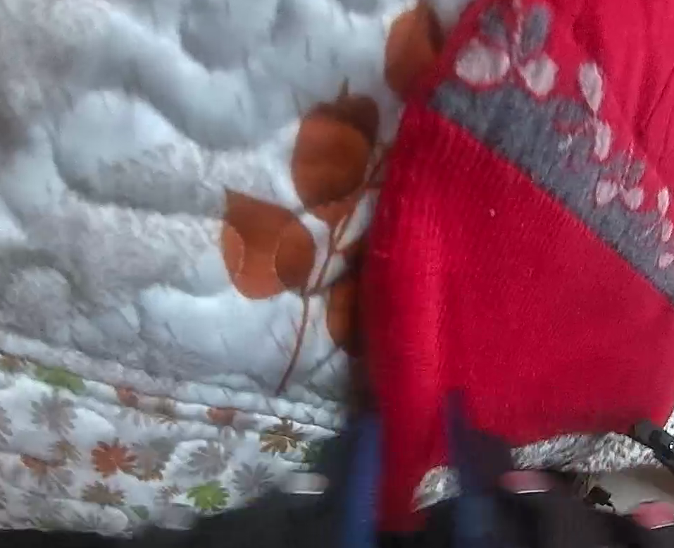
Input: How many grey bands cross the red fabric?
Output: one
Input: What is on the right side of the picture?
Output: a red knitted garment
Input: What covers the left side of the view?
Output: A pale quilted cover with leaf and flower prints.
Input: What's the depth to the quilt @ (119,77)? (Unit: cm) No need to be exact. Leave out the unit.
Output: 6
